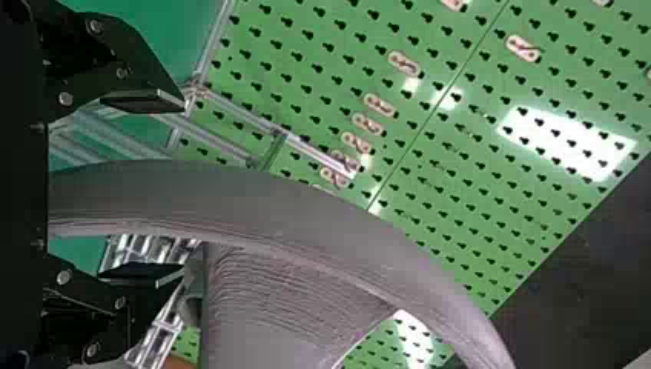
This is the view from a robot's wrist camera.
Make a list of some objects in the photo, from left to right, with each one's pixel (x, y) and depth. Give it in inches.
- metal rack: [151, 352], 32.6 in
- green pegboard: [186, 343], 39.5 in
- green pegboard: [218, 122], 30.3 in
- green pegboard: [487, 132], 30.1 in

